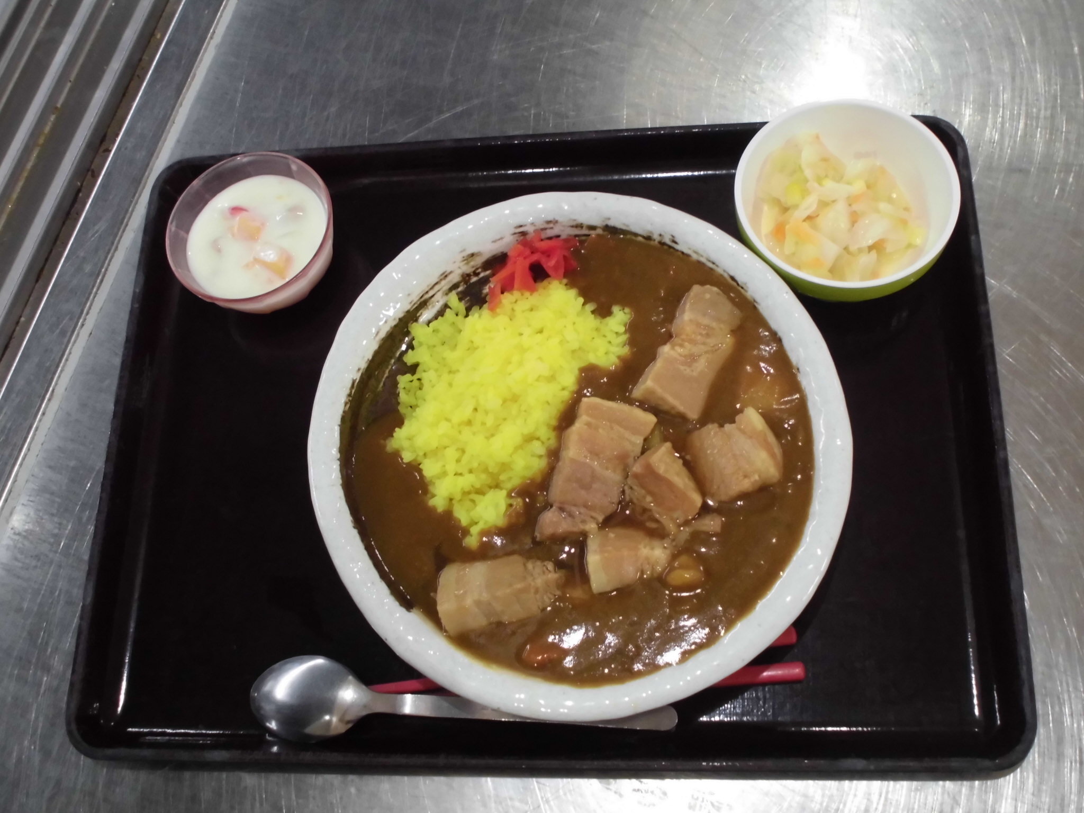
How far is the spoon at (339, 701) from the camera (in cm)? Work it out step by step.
Edge pixels: (252, 706), (672, 706)
Real size parallel to the image plane: about 18.4 cm
Size in the image = 672 - 252 = 420 px
Focal length: about 1190 px
Distance = focal length * real size / size in the image = 1190 * 18.4 / 420 = 52.1 cm
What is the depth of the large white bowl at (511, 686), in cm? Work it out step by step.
Edge pixels: (308, 454), (853, 454)
Real size parallel to the image plane: about 24.7 cm
Size in the image = 853 - 308 = 545 px
Distance = focal length * real size / size in the image = 1190 * 24.7 / 545 = 53.9 cm
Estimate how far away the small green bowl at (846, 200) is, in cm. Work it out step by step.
Edge pixels: (733, 197), (960, 197)
Real size parallel to the image plane: about 10.8 cm
Size in the image = 960 - 733 = 227 px
Distance = focal length * real size / size in the image = 1190 * 10.8 / 227 = 56.6 cm
